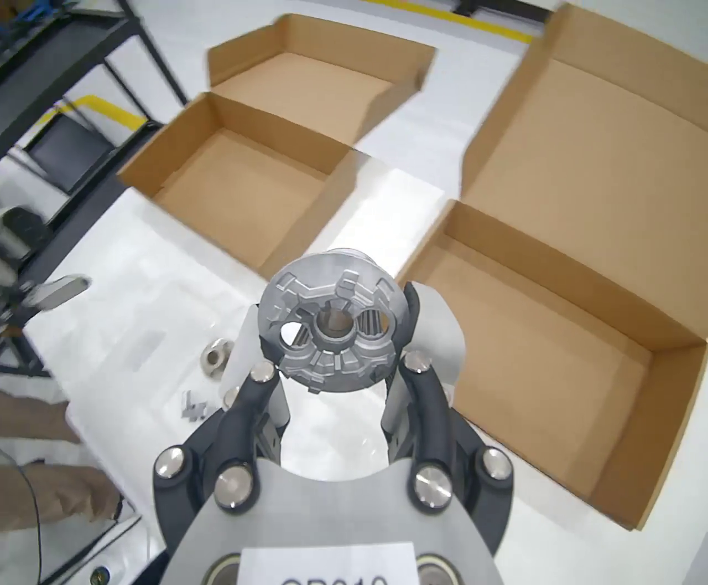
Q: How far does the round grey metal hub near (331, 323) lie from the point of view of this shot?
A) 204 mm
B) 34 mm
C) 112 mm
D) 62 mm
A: C) 112 mm
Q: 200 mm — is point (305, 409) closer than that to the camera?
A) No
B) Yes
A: A) No
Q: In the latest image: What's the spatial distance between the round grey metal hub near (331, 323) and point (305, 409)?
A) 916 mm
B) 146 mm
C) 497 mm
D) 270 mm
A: D) 270 mm
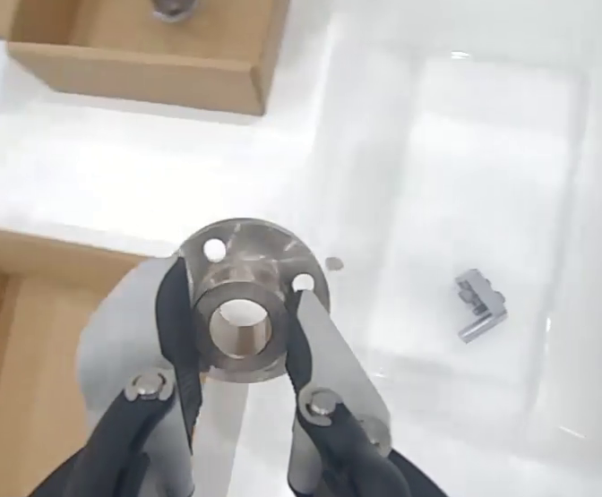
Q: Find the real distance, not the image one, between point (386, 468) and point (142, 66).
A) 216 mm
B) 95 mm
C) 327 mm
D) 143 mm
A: C) 327 mm
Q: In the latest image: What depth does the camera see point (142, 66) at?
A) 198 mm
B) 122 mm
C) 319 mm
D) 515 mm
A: C) 319 mm
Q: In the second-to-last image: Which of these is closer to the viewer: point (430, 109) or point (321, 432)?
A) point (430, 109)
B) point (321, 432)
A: B) point (321, 432)
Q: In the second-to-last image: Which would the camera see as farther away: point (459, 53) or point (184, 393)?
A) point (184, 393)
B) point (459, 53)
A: B) point (459, 53)
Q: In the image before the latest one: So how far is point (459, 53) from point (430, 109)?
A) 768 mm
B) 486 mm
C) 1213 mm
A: B) 486 mm
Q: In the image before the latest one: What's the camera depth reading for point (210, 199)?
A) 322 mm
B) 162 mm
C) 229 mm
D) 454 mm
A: D) 454 mm
